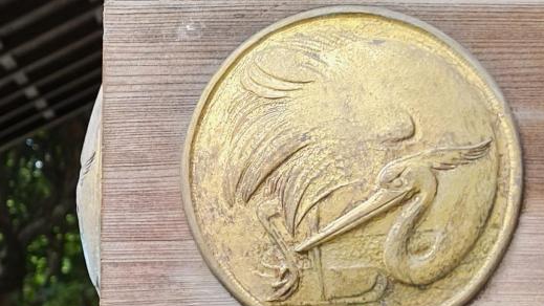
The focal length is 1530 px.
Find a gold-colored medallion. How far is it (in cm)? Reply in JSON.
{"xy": [351, 175], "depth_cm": 89.7}
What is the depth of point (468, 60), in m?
0.912
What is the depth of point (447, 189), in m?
0.901
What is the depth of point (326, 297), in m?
0.902
